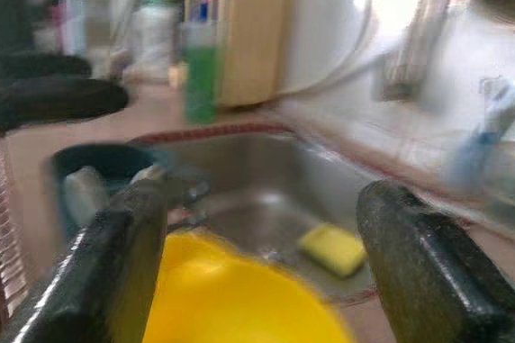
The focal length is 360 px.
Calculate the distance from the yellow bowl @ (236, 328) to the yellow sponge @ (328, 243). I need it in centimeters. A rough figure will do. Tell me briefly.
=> About 41 centimetres apart.
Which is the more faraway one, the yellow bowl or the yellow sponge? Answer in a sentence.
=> The farther one is the yellow sponge.
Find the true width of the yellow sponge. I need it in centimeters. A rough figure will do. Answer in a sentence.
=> That'd be about 10 centimetres.
